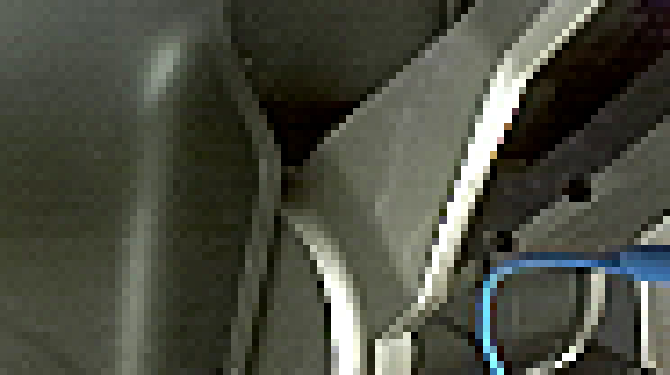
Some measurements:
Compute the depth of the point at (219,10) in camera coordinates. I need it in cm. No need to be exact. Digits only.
26

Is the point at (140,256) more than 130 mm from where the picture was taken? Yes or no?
yes

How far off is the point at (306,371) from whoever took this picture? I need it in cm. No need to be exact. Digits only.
25

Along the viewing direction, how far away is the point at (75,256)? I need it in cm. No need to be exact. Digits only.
25

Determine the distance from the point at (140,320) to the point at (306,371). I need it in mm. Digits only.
72

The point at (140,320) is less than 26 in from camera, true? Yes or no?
yes

